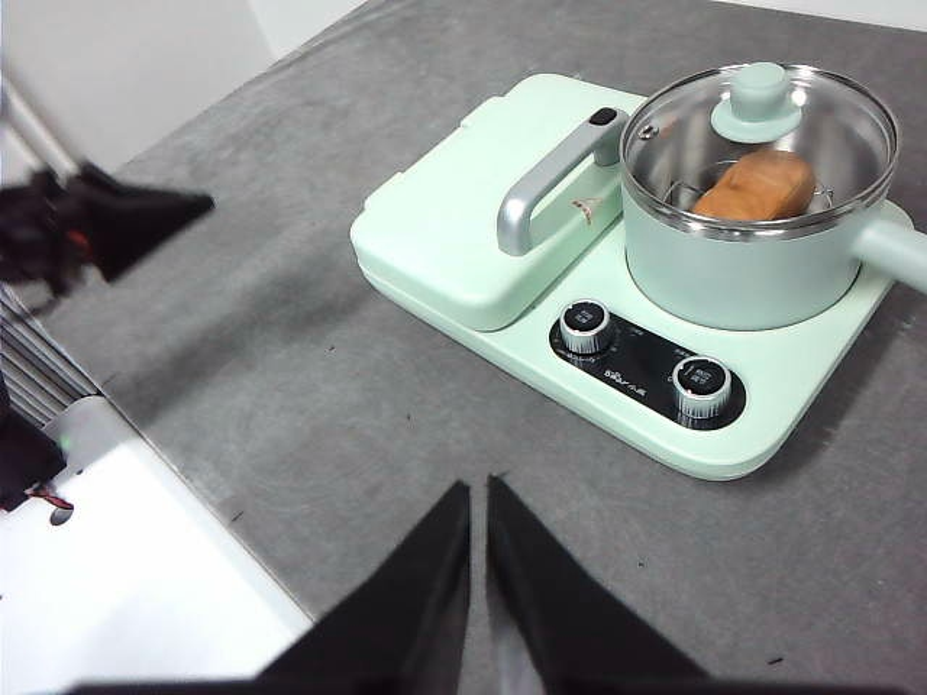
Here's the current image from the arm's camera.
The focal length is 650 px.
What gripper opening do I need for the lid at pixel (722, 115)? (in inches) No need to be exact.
about 4 in
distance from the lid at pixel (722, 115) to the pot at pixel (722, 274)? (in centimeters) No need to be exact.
about 9 cm
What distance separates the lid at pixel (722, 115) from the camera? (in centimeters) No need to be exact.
about 39 cm
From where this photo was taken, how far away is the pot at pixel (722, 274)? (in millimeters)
about 389 mm
